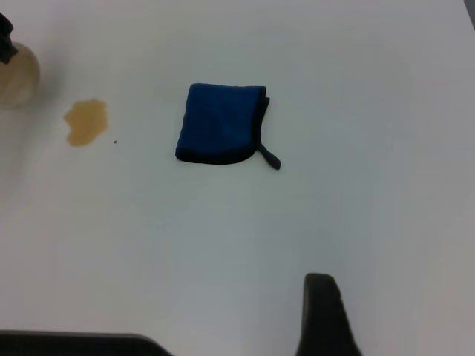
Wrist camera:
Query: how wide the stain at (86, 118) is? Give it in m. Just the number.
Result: 0.048
